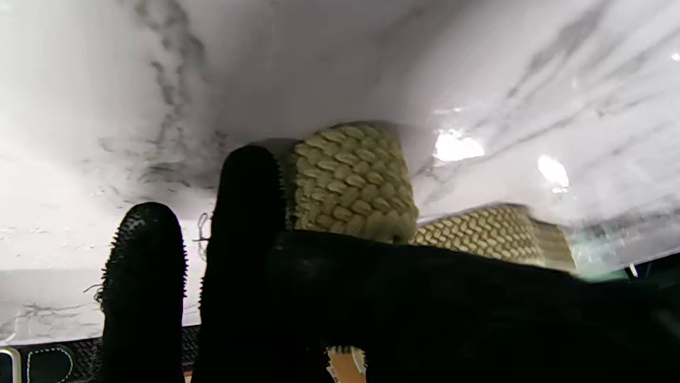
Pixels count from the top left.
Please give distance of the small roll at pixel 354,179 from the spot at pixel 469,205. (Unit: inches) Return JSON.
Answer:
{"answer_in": 4.6}
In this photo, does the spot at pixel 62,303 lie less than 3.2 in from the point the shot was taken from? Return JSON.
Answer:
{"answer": false}
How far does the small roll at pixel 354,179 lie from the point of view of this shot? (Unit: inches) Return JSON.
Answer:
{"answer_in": 3.9}
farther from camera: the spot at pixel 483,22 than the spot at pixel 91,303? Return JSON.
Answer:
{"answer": false}
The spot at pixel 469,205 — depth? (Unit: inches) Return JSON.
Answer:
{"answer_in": 7.8}
